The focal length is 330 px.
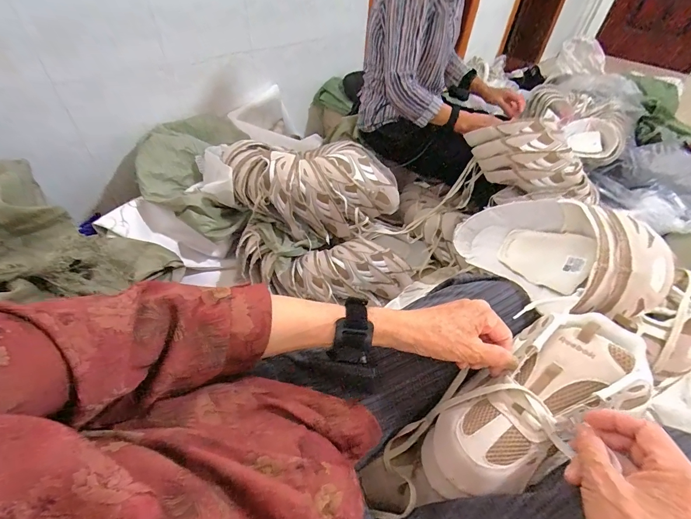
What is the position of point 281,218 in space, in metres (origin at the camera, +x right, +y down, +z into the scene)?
(-0.172, -0.108, 0.885)

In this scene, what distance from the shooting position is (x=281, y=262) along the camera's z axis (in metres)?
0.834

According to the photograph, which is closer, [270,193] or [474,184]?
[270,193]

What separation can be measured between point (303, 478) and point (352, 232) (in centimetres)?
75.6

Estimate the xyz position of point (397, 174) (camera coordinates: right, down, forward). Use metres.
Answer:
(0.170, -0.279, 1.093)

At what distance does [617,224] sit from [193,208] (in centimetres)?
83.5

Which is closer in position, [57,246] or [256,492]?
[256,492]

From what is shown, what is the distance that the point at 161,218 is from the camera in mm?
889

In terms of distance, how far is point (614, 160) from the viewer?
1266 mm

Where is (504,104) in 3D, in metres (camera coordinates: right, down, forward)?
(0.515, -0.502, 1.077)

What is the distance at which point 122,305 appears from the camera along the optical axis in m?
0.252

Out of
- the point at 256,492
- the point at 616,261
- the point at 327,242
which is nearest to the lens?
the point at 256,492

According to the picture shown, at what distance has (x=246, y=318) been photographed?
29.6 centimetres

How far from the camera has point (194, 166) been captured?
3.191 ft

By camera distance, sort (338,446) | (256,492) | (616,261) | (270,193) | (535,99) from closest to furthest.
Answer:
1. (256,492)
2. (338,446)
3. (616,261)
4. (270,193)
5. (535,99)

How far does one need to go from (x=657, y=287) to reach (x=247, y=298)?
18.04 inches

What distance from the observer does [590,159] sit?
1279 millimetres

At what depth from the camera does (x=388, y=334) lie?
0.323 meters

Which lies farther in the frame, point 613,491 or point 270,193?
point 270,193

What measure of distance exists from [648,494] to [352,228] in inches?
30.99

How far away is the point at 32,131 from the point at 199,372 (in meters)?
1.340

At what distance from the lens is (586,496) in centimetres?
24.6

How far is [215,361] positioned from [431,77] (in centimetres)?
99.1
